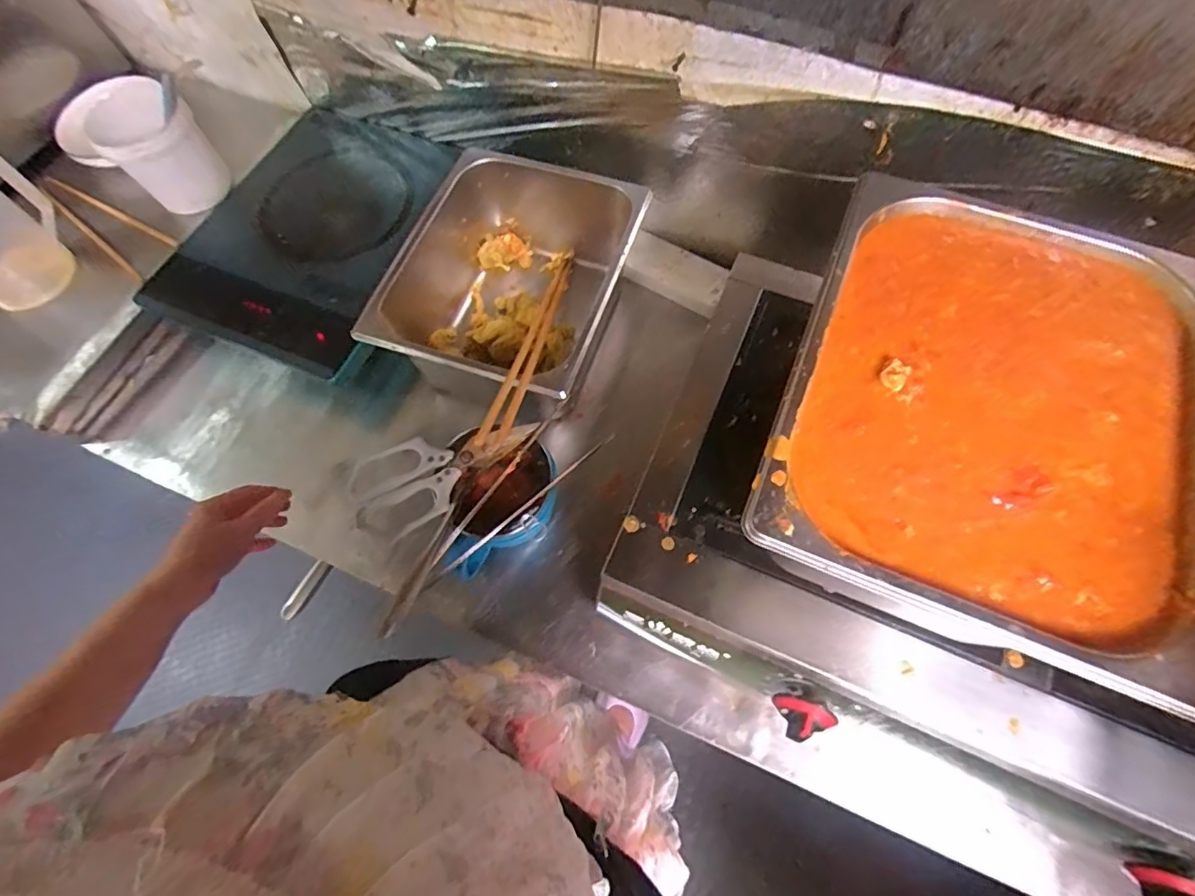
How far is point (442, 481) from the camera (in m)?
0.60
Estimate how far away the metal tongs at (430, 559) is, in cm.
59.0
